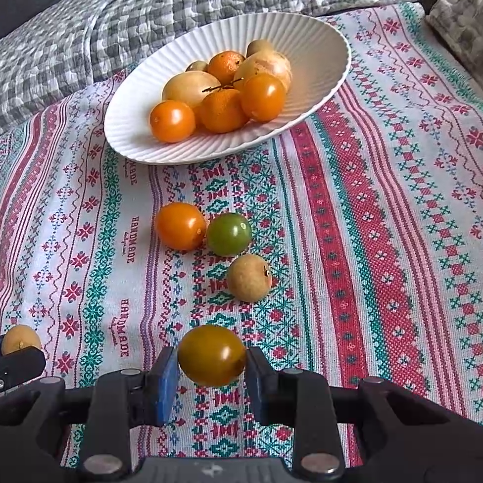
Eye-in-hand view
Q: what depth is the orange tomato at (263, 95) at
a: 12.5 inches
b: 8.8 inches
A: b: 8.8 inches
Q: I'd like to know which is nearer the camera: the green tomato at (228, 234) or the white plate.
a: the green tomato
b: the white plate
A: a: the green tomato
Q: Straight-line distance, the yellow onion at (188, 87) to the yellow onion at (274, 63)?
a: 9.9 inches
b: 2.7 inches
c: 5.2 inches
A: b: 2.7 inches
